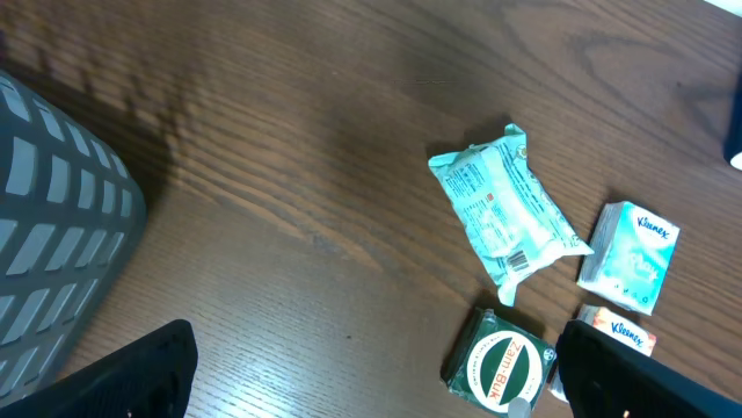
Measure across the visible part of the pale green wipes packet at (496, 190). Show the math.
Real span ≈ 10.2 cm
Edges: (471, 145), (541, 267)
Span in the image = √((541 - 471)² + (267 - 145)²) = 141 px
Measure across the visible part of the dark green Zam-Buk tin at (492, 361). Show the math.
Real span ≈ 6.6 cm
Edges: (457, 344), (543, 387)
Span in the image = √((543 - 457)² + (387 - 344)²) = 96 px
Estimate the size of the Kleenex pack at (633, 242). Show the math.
Real span ≈ 7.6 cm
Edges: (613, 301), (645, 209)
Span in the image = √((645 - 613)² + (301 - 209)²) = 97 px
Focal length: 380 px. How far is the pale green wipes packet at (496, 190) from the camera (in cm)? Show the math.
Distance = focal length × real span / span in the image = 380 × 10.2 / 141 = 27.5 cm
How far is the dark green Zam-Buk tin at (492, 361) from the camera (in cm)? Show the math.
Distance = focal length × real span / span in the image = 380 × 6.6 / 96 = 26.1 cm
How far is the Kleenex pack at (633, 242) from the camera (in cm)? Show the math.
Distance = focal length × real span / span in the image = 380 × 7.6 / 97 = 29.8 cm
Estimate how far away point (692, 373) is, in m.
0.307
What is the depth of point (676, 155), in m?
0.333
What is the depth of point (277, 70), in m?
0.309
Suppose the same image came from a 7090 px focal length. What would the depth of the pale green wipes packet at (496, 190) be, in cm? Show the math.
Distance = focal length × real span / span in the image = 7090 × 10.2 / 141 = 512.9 cm
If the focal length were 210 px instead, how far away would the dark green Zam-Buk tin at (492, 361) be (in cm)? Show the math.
Distance = focal length × real span / span in the image = 210 × 6.6 / 96 = 14.4 cm
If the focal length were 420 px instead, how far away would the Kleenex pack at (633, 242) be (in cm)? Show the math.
Distance = focal length × real span / span in the image = 420 × 7.6 / 97 = 32.9 cm
